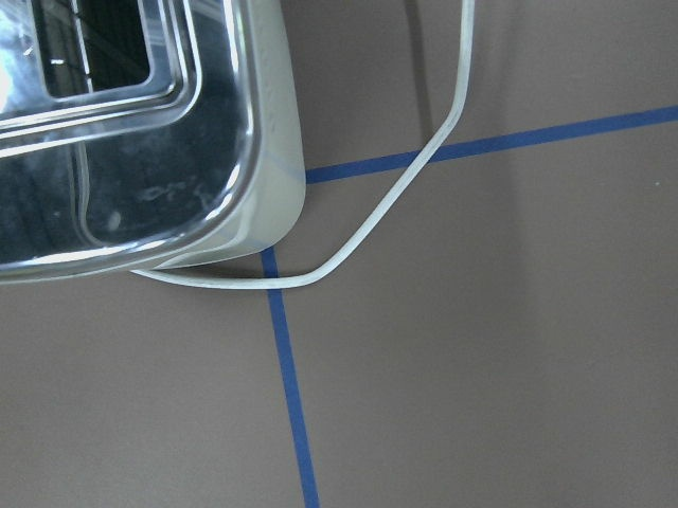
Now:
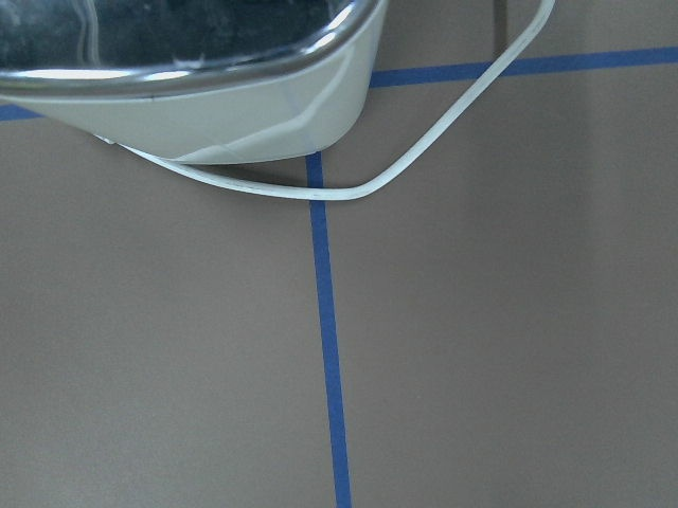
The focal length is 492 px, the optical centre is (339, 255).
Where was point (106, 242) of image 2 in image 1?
[89, 341]
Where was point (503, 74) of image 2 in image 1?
[431, 161]
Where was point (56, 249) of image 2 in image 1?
[46, 350]
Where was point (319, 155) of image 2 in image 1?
[271, 249]
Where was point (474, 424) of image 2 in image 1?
[437, 486]
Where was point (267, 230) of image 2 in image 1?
[230, 318]
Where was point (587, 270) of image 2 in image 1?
[529, 332]
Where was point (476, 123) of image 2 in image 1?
[411, 206]
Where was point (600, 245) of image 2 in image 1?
[538, 307]
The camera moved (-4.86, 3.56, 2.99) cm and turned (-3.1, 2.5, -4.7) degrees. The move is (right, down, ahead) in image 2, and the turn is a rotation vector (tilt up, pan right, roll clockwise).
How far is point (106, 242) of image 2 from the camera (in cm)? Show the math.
Match in image 1: (89, 341)
Lens distortion: small
Corrected for the turn = (89, 341) rotated by (3.1, -2.5, 4.7) degrees = (58, 294)
Shift in y = 294 - 242 = 52 px
Pixels from centre = 294 - 255 = 39 px
Depth = (focal length × move down - pixels from centre × move ahead) / shift = (492 × 3.56 - 39 × 2.99) / 52 = (1751.52 - 116.61) / 52 = 1634.91 / 52 = 31.4 cm
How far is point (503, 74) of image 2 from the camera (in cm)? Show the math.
Match in image 1: (431, 161)
Lens distortion: small
Corrected for the turn = (431, 161) rotated by (3.1, -2.5, 4.7) degrees = (418, 141)
Shift in x = 418 - 503 = -85 px
Pixels from centre = 418 - 339 = 79 px
Depth = (focal length × move right - pixels from centre × move ahead) / shift = (492 × (-4.86) - 79 × 2.99) / (-85) = (-2391.12 - 236.21) / (-85) = -2627.33 / (-85) = 30.9 cm
